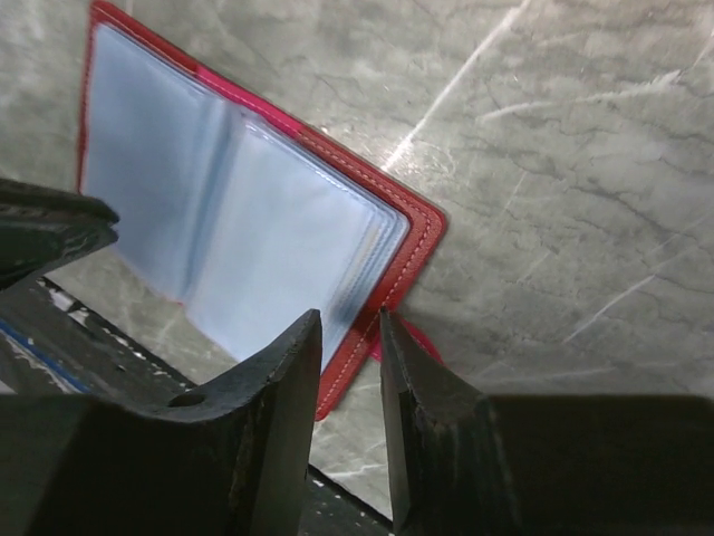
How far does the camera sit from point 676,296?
116 mm

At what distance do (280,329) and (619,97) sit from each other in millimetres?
137

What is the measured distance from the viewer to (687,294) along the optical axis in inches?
4.51

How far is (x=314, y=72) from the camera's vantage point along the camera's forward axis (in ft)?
0.456

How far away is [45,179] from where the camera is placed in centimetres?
22.1

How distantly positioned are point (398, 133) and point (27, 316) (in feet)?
0.899

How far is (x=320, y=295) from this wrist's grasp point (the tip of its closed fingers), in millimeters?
19

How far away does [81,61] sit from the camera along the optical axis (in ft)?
0.598

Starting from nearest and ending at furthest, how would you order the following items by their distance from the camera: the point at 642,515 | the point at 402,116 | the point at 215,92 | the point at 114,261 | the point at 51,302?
the point at 642,515 < the point at 402,116 < the point at 215,92 < the point at 114,261 < the point at 51,302

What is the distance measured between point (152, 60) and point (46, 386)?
24.5 centimetres

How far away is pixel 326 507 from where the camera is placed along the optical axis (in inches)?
8.26

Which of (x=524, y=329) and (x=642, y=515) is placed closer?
(x=642, y=515)

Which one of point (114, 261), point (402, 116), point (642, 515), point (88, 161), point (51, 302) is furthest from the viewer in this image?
point (51, 302)

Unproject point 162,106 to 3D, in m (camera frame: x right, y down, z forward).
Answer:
(-0.076, -0.059, 0.163)

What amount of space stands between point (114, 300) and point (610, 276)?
23.0 centimetres

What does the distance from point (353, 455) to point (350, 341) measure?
0.060 metres

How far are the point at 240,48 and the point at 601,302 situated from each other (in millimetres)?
140

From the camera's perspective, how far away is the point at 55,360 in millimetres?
277

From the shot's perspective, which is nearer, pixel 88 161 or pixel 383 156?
pixel 383 156

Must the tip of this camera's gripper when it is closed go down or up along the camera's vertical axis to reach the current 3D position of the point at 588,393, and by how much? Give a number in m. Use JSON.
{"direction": "down", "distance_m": 0.021}

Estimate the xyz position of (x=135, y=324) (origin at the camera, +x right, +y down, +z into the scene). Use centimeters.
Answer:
(-12.1, 3.1, 23.0)

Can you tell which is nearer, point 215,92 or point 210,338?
point 215,92

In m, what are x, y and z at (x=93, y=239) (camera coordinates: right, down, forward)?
(-0.093, -0.009, 0.149)

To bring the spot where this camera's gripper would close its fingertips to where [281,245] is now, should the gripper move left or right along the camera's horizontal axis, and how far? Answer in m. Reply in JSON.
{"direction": "left", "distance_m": 0.026}

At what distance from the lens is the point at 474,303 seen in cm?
14.2

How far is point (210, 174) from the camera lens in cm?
16.5

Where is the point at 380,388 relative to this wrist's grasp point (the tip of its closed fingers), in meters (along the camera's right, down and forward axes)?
(0.011, 0.025, 0.007)
